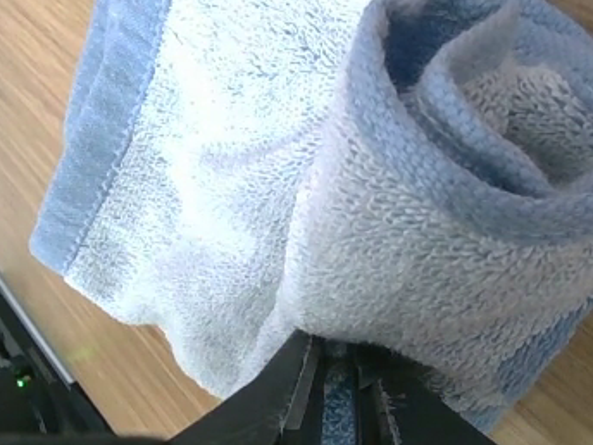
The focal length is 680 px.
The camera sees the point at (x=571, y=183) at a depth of 0.099 meters.
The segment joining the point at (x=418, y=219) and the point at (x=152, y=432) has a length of 0.269 meters.
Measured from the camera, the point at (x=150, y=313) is 0.214 meters away.
